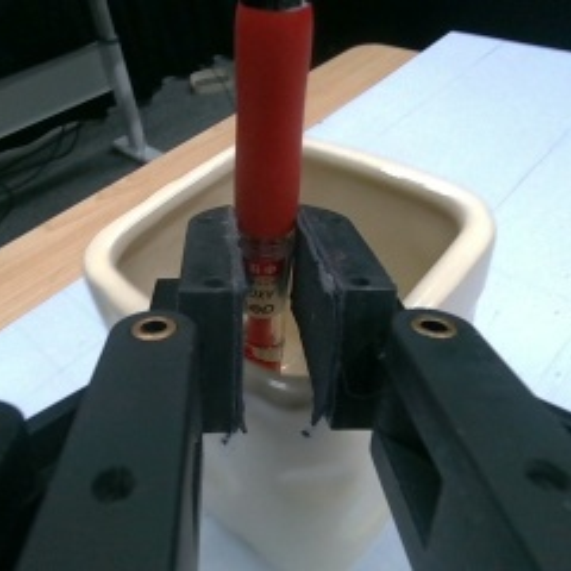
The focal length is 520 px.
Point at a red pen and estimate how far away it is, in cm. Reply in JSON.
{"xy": [270, 22], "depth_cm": 8.2}
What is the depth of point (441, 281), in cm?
10.6
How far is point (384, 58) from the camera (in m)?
0.499
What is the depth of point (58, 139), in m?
2.020
